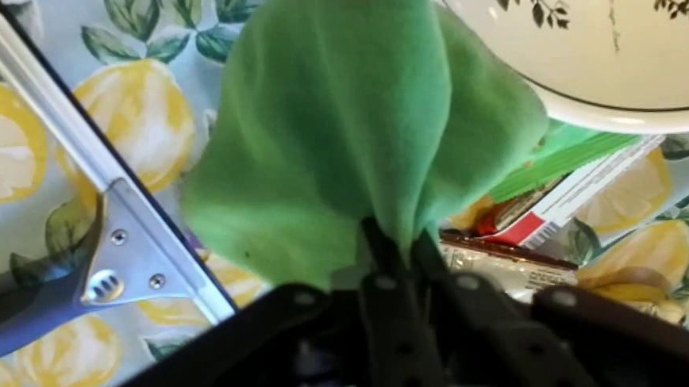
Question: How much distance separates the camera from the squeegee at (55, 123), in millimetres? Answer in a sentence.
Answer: From the viewpoint of this photo, the squeegee at (55, 123) is 270 millimetres away.

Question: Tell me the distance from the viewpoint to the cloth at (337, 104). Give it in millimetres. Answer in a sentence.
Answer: The camera is separated from the cloth at (337, 104) by 157 millimetres.

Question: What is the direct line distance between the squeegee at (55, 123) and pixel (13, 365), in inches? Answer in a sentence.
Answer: Taking depth into account, the squeegee at (55, 123) and pixel (13, 365) are 7.5 inches apart.

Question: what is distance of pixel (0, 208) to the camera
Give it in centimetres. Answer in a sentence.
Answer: From the viewpoint of this photo, pixel (0, 208) is 30.0 centimetres away.

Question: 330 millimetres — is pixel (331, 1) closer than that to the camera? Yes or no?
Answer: Yes

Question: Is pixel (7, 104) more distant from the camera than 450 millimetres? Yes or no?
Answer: No

